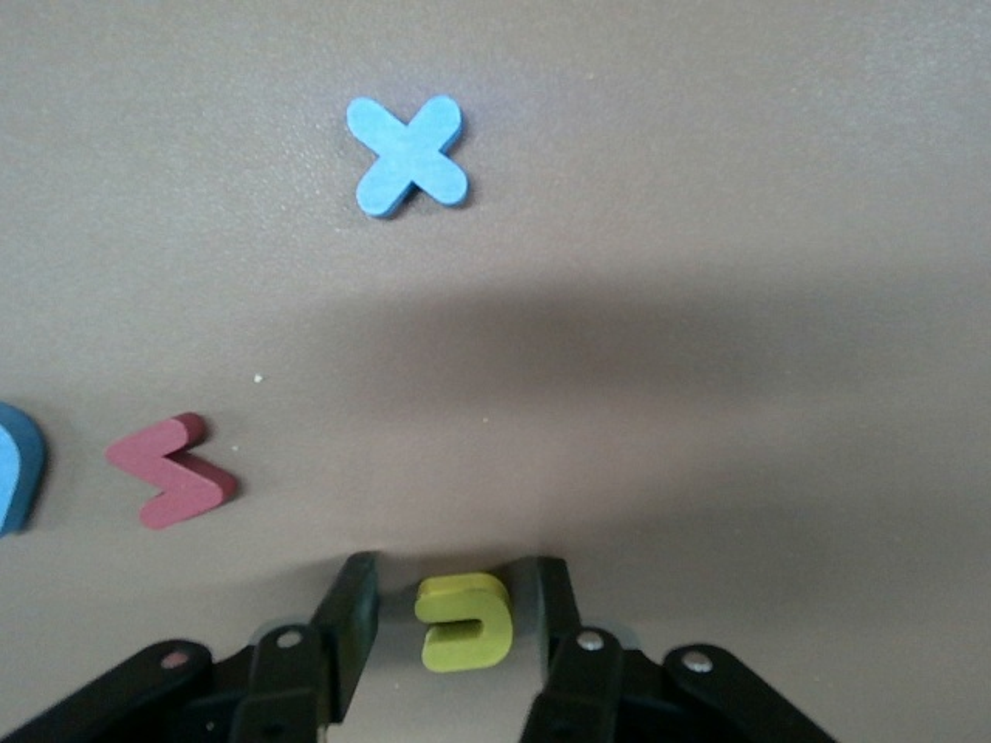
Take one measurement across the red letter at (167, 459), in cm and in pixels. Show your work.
True size: about 2.5 cm
Edge pixels: (149, 426), (197, 515)
Size in pixels = sqrt((197 - 149)^2 + (515 - 426)^2) = 101 px
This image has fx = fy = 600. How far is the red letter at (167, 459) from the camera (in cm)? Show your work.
Depth = focal length * true size / size in pixels = 600 * 2.5 / 101 = 14.9 cm
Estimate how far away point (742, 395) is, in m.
0.149
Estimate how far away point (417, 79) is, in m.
0.135
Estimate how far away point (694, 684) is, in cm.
10.2
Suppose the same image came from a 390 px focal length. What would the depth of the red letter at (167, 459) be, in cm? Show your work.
Depth = focal length * true size / size in pixels = 390 * 2.5 / 101 = 9.7 cm
